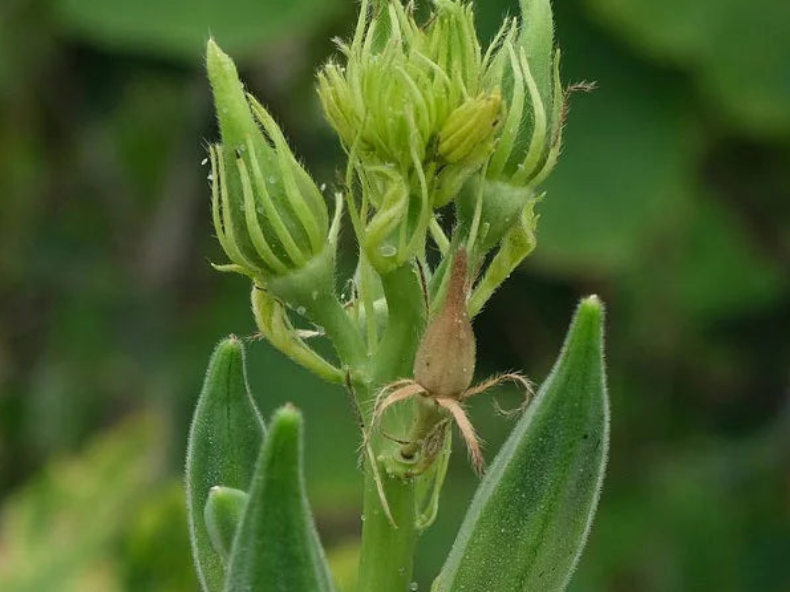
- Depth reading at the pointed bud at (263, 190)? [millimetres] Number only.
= 510
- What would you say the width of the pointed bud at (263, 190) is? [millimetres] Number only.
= 20
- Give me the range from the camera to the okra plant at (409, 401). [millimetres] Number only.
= 517
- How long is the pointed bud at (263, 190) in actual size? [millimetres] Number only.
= 54
